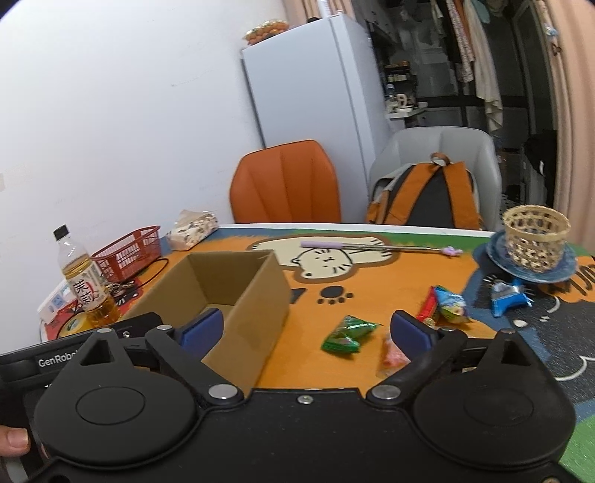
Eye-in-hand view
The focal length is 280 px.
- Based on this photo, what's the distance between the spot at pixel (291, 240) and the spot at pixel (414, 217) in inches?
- 14.2 in
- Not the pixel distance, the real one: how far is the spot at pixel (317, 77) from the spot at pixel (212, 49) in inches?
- 20.0 in
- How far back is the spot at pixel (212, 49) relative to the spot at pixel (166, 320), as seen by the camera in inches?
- 25.3 in
